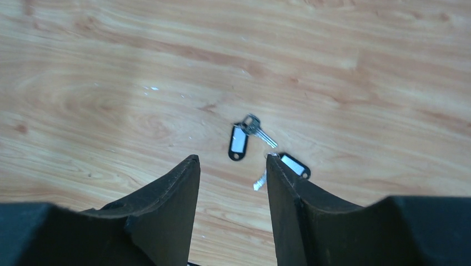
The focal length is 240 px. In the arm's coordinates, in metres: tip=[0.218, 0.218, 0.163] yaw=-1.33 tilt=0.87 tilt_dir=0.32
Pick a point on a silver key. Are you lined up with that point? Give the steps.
Silver key: at (249, 126)
Spot straight below the gripper: (240, 144)
Error right in the image: about 0.012 m
Error up in the image: about 0.023 m
Image right, in the arm's axes = (cos(yaw), sin(yaw)) = (cos(-1.33), sin(-1.33)) = (0.238, -0.971)
Image up, in the arm's axes = (-sin(yaw), cos(yaw)) = (0.971, 0.238)
Move = error right * image right + error up * image up = 0.012 * (0.238, -0.971) + 0.023 * (0.971, 0.238) = (0.025, -0.006) m
New position = tip + move = (0.218, 0.218) + (0.025, -0.006) = (0.243, 0.212) m
Length of the move = sqrt(0.025^2 + (-0.006)^2) = 0.026 m
Lined up (within 0.02 m)? 0.026 >= 0.02, so no
